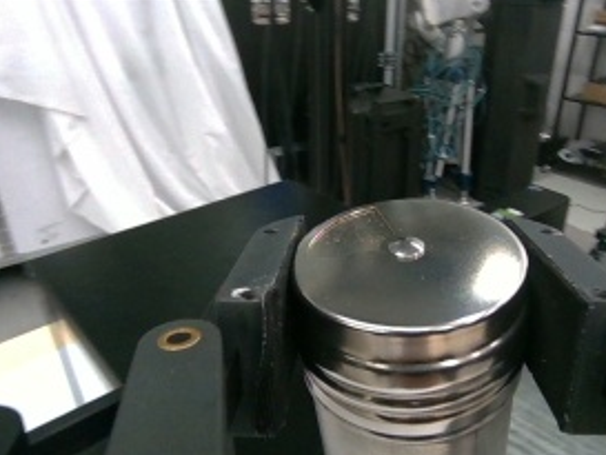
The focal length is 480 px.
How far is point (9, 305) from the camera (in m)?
1.63
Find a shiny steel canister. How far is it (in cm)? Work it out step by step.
Location: (385, 360)
Opposite edges: (303, 347), (518, 347)
Size in pixels = 518 − 303 = 215 px
Real size ≈ 3.4 cm
Depth = focal length × real size / size in pixels = 480 × 3.4 / 215 = 7.6 cm
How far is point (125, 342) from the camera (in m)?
0.23
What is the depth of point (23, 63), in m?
1.44
